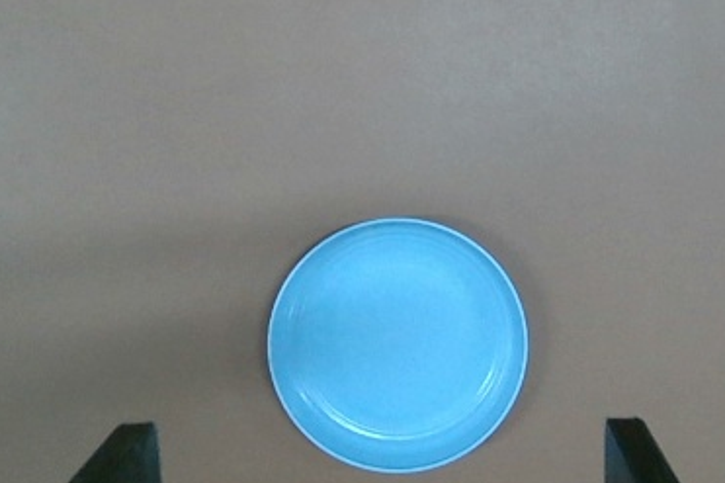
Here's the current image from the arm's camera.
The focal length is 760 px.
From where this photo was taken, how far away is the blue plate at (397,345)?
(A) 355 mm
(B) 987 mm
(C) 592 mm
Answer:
(C)
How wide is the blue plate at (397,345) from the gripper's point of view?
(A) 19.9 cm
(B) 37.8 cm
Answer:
(A)
